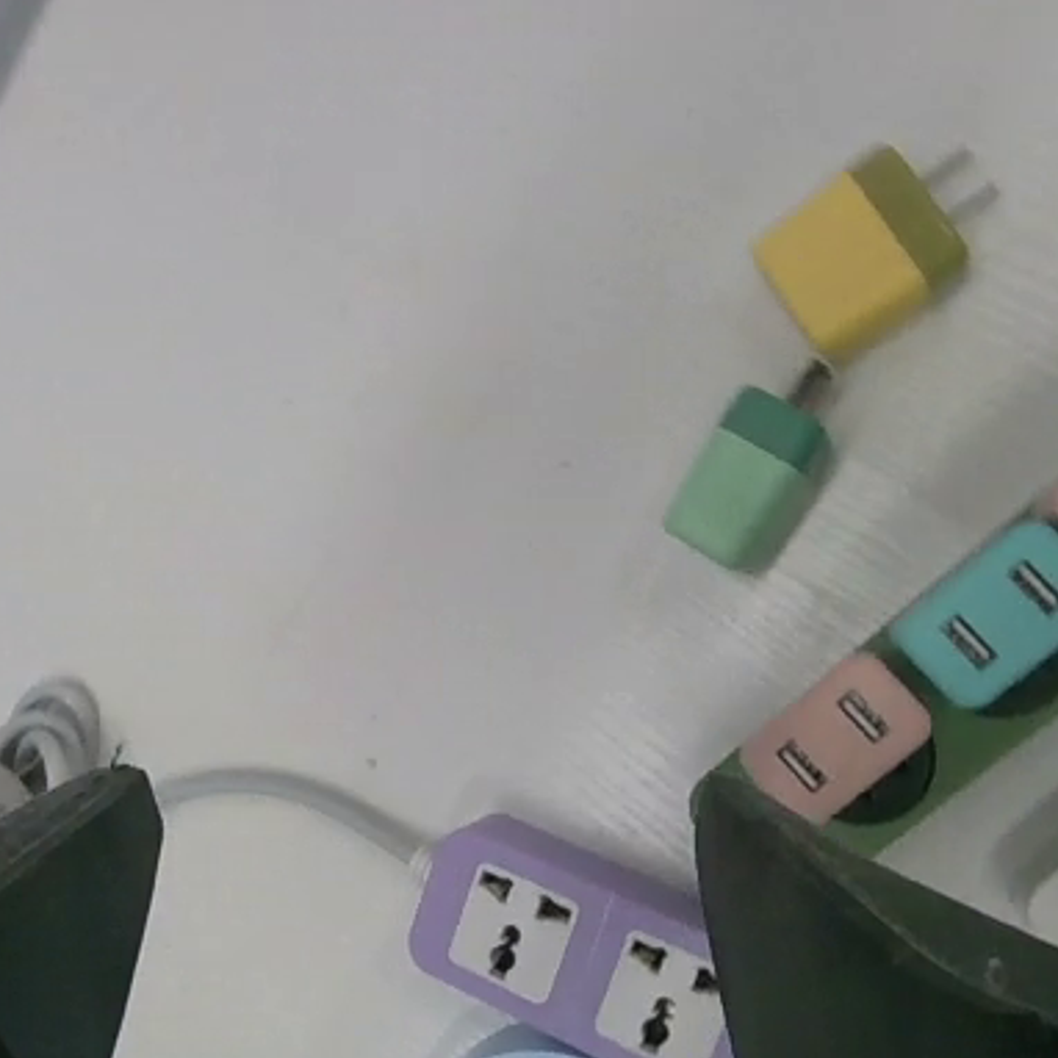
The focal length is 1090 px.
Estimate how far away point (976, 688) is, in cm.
23.8
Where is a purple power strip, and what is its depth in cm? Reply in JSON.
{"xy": [533, 923], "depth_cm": 32.4}
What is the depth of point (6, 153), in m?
0.436
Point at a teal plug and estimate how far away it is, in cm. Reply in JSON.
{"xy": [749, 491], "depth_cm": 29.1}
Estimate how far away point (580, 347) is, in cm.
34.9
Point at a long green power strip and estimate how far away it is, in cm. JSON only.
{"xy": [976, 740], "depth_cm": 28.2}
